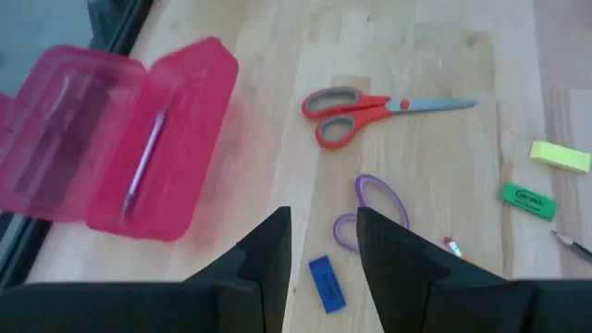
### As the picture shows it, must the pink case at pixel 79,116 be moved right or left so that it lines up with the unmoving gripper?
right

### On the image's horizontal axis, does the pink case at pixel 79,116 fall left or right of the purple-blue scissors?
left

### Would a person carrying the small blue eraser over to the pink case at pixel 79,116 have to move it toward the right or the left side of the photo?
left

